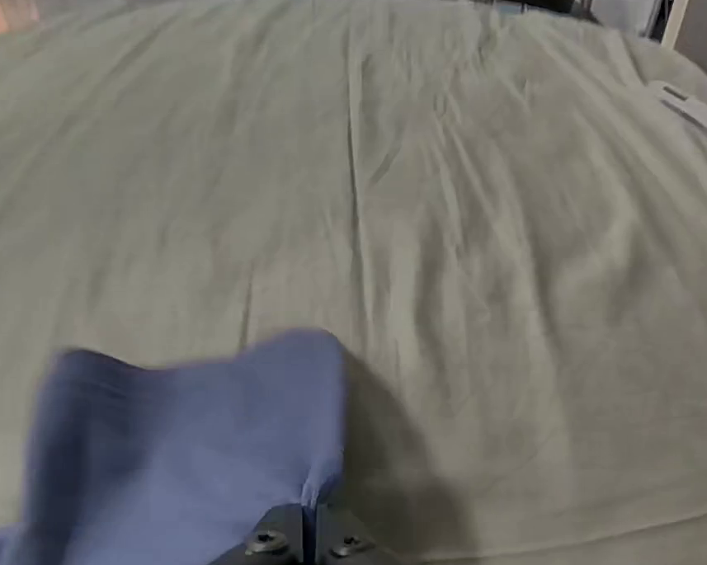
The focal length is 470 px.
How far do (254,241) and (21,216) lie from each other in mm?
177

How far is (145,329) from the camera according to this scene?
8.66 inches

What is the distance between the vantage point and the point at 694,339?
0.784 ft

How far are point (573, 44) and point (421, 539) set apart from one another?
68.0cm

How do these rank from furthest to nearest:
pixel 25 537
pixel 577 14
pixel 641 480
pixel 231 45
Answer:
pixel 577 14 > pixel 231 45 > pixel 641 480 > pixel 25 537

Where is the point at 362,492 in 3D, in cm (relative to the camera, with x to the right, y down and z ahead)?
(0.5, 8.4, 17.6)

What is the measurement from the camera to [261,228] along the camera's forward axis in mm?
274

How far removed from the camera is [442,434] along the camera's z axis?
0.196 m

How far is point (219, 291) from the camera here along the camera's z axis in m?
0.240

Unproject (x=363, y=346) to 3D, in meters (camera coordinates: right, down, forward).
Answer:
(0.005, 0.031, 0.224)

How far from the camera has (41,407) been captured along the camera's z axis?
166 mm

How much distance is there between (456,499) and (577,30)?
74.8cm

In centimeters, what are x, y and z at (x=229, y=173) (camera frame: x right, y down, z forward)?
(-8.4, -7.6, 30.9)

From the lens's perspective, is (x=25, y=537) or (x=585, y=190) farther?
(x=585, y=190)

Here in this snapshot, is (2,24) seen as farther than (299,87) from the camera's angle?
Yes

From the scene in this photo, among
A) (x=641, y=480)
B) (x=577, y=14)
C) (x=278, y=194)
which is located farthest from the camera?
(x=577, y=14)

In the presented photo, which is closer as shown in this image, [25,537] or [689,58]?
[25,537]

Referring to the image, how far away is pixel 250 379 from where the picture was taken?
0.631 ft

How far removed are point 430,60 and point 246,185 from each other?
11.34 inches

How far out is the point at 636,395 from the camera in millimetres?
213

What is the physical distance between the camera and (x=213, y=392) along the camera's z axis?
0.619 feet

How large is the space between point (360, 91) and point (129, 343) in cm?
30.0

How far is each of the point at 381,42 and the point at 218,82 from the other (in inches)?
8.11
